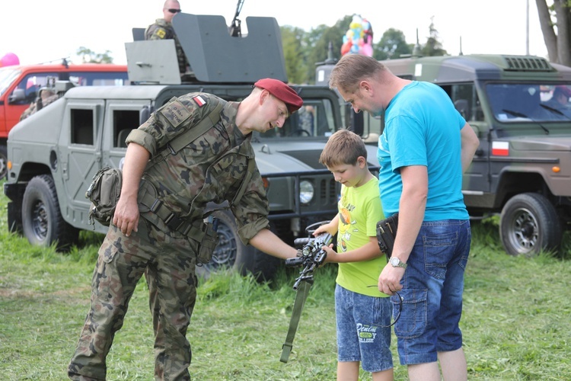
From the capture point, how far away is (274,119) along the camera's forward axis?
138 inches

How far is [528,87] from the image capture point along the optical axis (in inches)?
346

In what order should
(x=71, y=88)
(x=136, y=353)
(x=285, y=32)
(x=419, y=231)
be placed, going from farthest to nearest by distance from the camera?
(x=285, y=32) → (x=71, y=88) → (x=136, y=353) → (x=419, y=231)

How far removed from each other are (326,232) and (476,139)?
0.80m

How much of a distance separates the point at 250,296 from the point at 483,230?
4237mm

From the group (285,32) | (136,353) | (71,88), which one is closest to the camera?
(136,353)

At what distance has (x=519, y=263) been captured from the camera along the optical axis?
7.80m

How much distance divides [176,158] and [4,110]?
427 inches

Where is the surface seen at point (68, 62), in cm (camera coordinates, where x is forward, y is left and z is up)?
(1377, 364, 213)

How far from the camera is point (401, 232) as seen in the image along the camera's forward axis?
3.09m

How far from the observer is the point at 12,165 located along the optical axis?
8.52 metres

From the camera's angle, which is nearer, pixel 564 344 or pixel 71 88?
pixel 564 344

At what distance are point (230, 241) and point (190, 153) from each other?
9.67 ft

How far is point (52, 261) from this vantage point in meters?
7.80

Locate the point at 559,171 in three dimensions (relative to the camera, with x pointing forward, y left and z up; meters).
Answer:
(7.74, -2.57, 0.18)

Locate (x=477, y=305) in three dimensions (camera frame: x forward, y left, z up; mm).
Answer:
(6180, -1443, -860)

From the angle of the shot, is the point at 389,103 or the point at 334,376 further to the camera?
the point at 334,376

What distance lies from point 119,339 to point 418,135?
9.24 ft

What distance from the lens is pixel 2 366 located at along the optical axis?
456cm

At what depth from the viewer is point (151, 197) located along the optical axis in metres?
3.51

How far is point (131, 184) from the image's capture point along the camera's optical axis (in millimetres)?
3406

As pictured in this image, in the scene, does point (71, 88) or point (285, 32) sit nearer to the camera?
point (71, 88)

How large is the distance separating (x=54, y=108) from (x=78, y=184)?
939 millimetres
